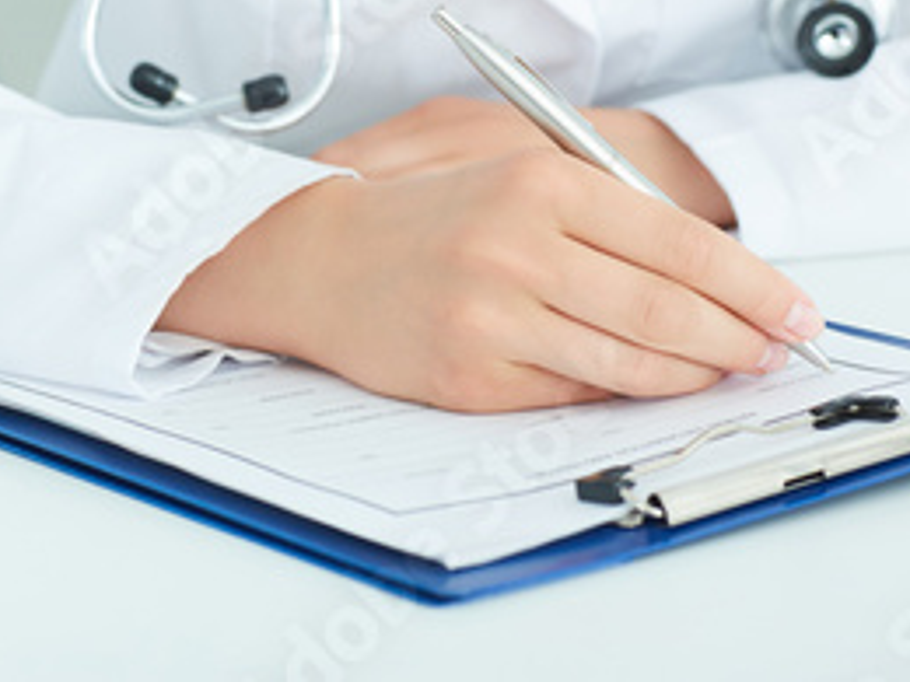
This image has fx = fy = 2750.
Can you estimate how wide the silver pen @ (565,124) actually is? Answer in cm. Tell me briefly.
Looks like 1.0 cm.
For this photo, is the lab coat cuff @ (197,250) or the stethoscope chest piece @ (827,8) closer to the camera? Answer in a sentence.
The lab coat cuff is the nearer one.
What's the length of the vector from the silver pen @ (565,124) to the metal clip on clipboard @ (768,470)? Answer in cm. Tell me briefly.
Close to 14.9 cm.
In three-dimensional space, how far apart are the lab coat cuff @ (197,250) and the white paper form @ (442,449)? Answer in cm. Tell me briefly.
11.0 cm
